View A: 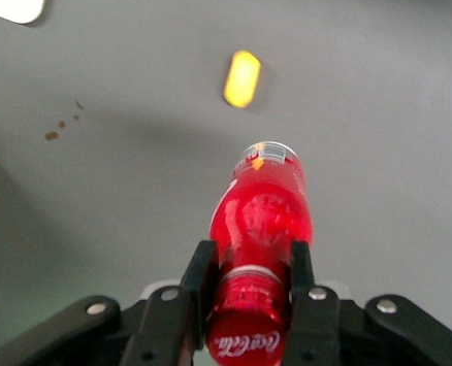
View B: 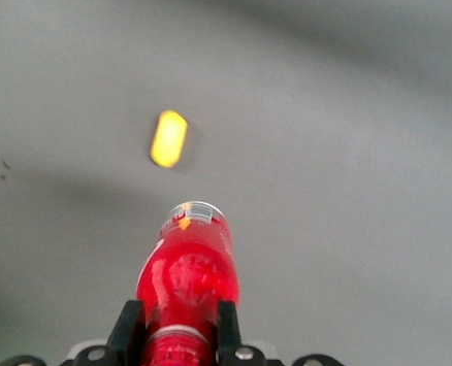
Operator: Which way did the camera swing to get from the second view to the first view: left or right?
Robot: left
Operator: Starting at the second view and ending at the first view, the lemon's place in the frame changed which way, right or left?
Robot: right
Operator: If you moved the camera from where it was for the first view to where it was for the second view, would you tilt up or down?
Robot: up
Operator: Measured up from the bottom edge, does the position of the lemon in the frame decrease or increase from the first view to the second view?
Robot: decrease
